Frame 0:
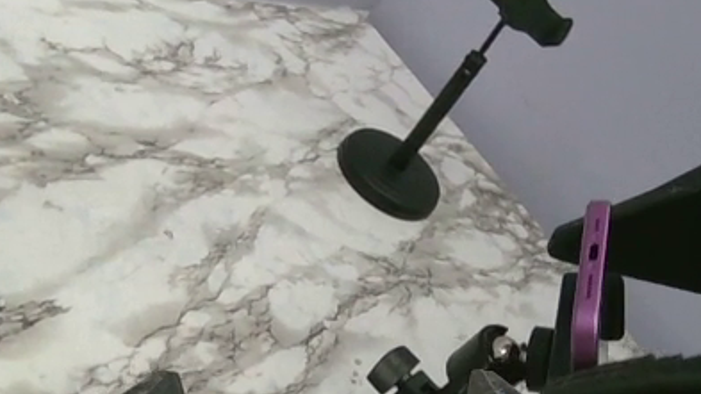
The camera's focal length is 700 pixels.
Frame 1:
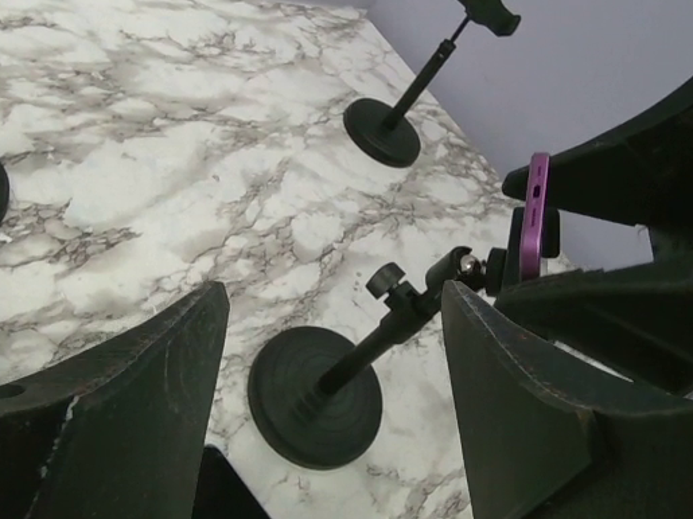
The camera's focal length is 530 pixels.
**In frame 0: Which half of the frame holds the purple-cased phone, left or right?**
right

